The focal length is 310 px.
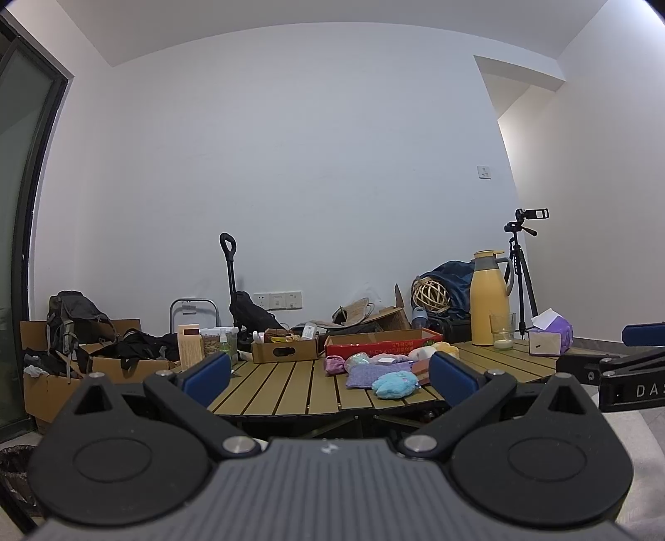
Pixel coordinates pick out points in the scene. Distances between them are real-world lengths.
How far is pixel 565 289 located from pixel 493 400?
118.76 inches

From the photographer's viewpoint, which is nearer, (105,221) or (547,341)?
(547,341)

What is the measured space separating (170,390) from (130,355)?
47.47 inches

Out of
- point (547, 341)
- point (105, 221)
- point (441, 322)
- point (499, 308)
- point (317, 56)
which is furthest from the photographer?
point (317, 56)

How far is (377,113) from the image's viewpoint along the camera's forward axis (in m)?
1.731

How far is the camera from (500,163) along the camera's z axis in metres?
1.736

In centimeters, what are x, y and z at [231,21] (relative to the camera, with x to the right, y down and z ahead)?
(-76.1, -196.4, 168.3)

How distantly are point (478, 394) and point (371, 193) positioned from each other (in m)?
1.700

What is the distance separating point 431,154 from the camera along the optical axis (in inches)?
67.79

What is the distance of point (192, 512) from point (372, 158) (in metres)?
1.843

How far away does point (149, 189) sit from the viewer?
1.645 meters

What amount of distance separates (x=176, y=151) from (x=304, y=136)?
82.1cm

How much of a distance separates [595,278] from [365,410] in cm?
255.5

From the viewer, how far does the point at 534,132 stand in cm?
246.9

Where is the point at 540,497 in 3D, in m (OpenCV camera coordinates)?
(0.038, 0.040, 0.036)

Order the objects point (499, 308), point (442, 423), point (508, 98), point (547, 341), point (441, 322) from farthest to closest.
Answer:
point (508, 98) > point (441, 322) > point (499, 308) > point (547, 341) > point (442, 423)

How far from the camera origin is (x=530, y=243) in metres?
2.711

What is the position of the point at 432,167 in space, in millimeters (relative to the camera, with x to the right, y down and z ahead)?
(607, -664, 1715)

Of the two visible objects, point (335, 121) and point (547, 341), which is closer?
point (547, 341)

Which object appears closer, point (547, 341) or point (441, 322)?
point (547, 341)

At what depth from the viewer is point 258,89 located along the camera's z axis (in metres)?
1.720

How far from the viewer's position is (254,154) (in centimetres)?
168.6

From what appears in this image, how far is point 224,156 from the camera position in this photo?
1679 millimetres
